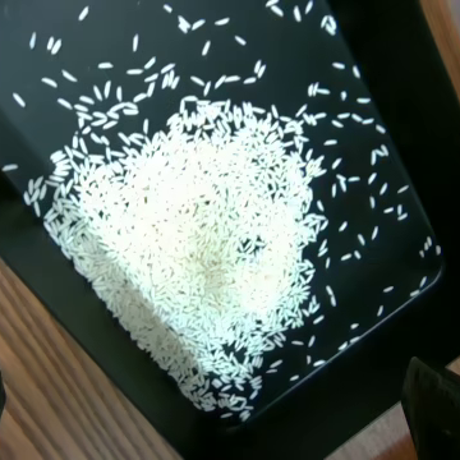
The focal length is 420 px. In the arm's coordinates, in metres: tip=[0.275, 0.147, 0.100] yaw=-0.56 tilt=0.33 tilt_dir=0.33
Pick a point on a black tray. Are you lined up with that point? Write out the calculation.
Black tray: pixel (431, 330)
Going straight down, the gripper lands at: (156, 256)
Offset right in the picture ≈ 0.146 m
Offset up in the picture ≈ -0.044 m
Picture right, in the arm's axes = (cos(yaw), sin(yaw)) = (cos(-0.56), sin(-0.56)) = (0.847, -0.531)
Picture up, in the arm's axes = (-sin(yaw), cos(yaw)) = (0.531, 0.847)
Move = offset right × picture right + offset up × picture up = 0.146 × (0.847, -0.531) + (-0.044) × (0.531, 0.847) = (0.100, -0.115) m
Target = tip + move = (0.275, 0.147) + (0.100, -0.115) = (0.375, 0.032) m
Length of the move = √(0.100² + (-0.115)²) = 0.152 m
Lined up (within 0.02 m)? 0.152 ≥ 0.02, so no
